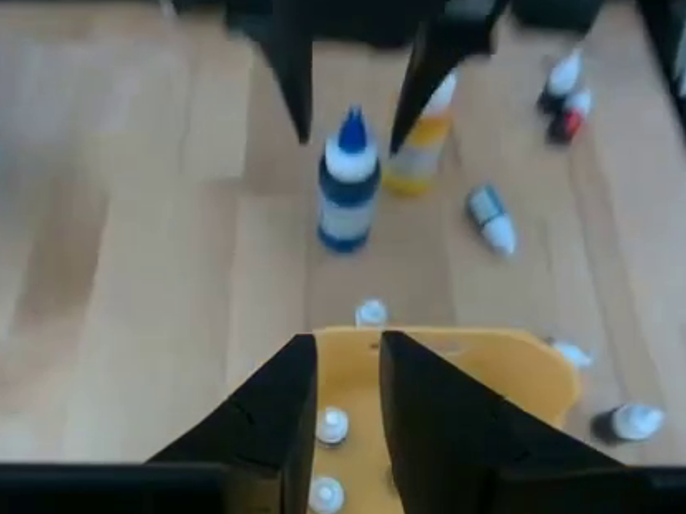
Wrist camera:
What's the depth of the spot at pixel x=141, y=162 in this frame? Measure in cm.
About 38.9 centimetres
What's the depth of the spot at pixel x=576, y=478 in this frame? Measure in cm.
About 4.5 centimetres
What's the depth of the spot at pixel x=612, y=90 in this frame? Measure in cm.
About 44.1 centimetres
What's the depth of the spot at pixel x=38, y=278 in this frame? Measure in cm.
About 34.3 centimetres
What's the depth of the spot at pixel x=453, y=333 in this frame? Measure in cm.
About 26.1 centimetres
